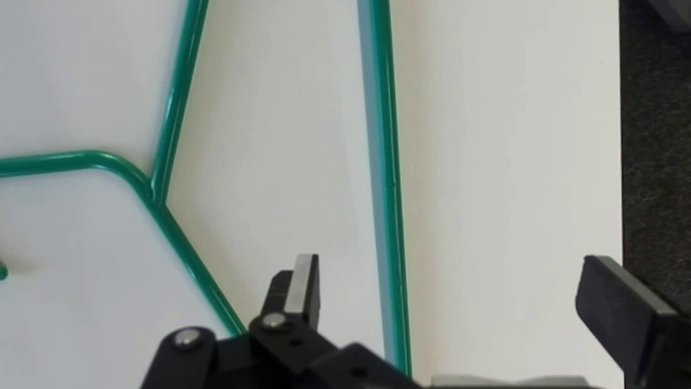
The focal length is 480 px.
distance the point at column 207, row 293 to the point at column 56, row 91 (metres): 0.12
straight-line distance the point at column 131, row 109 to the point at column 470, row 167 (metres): 0.17
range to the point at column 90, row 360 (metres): 0.26
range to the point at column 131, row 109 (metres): 0.23
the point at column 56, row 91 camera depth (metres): 0.23
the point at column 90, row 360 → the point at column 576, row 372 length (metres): 0.27
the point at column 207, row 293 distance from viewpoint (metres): 0.25
